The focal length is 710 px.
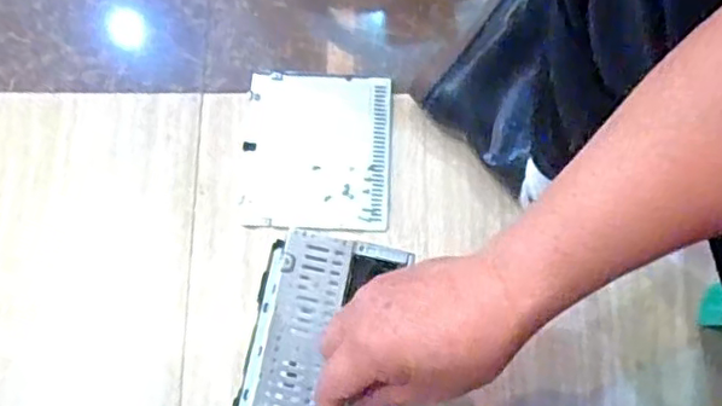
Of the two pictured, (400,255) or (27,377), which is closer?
(400,255)

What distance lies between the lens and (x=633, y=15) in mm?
362

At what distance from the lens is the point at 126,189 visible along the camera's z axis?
2.513ft

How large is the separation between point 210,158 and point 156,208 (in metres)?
0.079

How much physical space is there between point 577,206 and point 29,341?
2.011ft

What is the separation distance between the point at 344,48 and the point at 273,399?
440mm

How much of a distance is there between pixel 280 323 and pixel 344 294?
53 mm

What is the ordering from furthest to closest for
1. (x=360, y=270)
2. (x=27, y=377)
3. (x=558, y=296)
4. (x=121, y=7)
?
(x=121, y=7) > (x=27, y=377) > (x=360, y=270) > (x=558, y=296)

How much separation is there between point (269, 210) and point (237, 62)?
0.596 ft

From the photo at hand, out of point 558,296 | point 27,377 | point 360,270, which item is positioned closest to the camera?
point 558,296

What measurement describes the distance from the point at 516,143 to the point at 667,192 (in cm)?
41.0

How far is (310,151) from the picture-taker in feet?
2.546

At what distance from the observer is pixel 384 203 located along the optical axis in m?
0.765

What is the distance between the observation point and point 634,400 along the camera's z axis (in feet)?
2.324

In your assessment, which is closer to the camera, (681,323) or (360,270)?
(360,270)

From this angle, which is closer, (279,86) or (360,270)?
(360,270)

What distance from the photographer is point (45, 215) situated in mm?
754

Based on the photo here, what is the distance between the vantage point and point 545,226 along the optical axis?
346 millimetres

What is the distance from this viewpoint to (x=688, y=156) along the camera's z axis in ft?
0.996

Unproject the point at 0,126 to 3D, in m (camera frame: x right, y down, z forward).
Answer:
(-0.386, -0.082, 0.756)

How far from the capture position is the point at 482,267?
0.368m

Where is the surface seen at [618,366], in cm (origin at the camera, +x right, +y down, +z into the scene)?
(26.1, 16.6, 71.6)

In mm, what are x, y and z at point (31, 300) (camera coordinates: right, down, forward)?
(-344, 102, 739)
